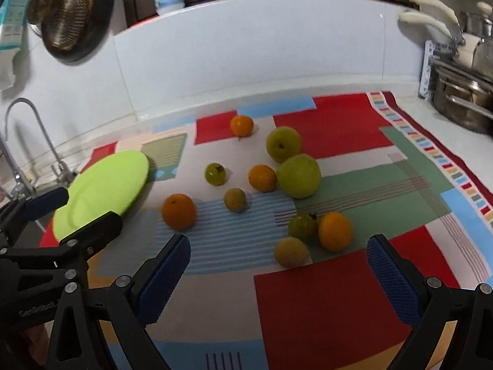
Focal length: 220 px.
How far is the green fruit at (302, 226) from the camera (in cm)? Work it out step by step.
True size ≈ 2.9 cm
Edge pixels: (289, 221), (317, 232)
Apparent size = sqrt((317 - 289)^2 + (232 - 221)^2) = 30 px
Distance = focal length * true size / apparent size = 220 * 2.9 / 30 = 21.3 cm
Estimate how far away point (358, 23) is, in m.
0.372
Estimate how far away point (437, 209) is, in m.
0.213
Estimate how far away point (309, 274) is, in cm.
17.9
